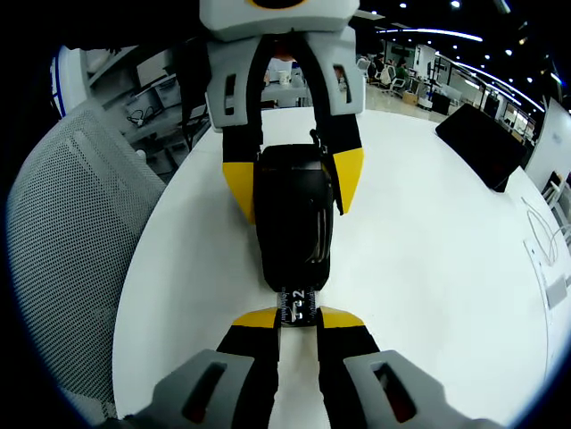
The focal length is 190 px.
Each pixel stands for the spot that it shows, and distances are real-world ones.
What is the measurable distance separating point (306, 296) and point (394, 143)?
30.5 centimetres

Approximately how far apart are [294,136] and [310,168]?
240 mm

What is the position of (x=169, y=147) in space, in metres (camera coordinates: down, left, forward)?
(-0.553, 0.940, 1.151)

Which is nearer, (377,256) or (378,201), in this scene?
(377,256)

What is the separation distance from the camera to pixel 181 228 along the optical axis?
18.3cm

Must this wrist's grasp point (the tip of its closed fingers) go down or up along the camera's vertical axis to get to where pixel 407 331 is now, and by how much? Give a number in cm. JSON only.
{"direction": "down", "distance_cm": 2.3}

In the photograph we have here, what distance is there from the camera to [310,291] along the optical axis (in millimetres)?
123

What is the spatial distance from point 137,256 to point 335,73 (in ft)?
0.82

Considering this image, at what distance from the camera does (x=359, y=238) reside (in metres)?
0.16

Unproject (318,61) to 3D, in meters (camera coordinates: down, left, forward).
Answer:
(-0.091, -0.014, 0.081)

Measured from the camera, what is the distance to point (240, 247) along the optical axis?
6.49 inches

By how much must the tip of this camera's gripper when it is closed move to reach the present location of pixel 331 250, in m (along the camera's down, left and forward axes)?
(-0.035, -0.029, 0.032)

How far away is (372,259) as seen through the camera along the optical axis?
0.15 m

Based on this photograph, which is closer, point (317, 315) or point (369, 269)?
point (317, 315)

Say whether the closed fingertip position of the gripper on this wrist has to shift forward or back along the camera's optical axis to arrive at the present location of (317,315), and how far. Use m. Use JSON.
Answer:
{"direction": "back", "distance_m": 0.023}

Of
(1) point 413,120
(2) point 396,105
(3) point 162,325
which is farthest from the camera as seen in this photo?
(2) point 396,105

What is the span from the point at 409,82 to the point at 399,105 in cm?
130.2

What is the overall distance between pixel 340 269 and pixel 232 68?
0.16 m

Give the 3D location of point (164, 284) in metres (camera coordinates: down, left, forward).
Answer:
(0.061, 0.119, 0.139)

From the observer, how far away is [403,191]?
202 millimetres

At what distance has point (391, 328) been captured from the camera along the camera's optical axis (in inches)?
4.32

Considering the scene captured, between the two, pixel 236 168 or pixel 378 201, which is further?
pixel 378 201

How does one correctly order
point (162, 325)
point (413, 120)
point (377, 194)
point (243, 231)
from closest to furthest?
point (162, 325) < point (243, 231) < point (377, 194) < point (413, 120)

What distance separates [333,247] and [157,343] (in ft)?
0.59

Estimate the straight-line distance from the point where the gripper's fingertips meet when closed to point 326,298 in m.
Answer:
0.02

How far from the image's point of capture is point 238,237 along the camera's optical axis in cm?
17.2

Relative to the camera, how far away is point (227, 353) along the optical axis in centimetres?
5.6
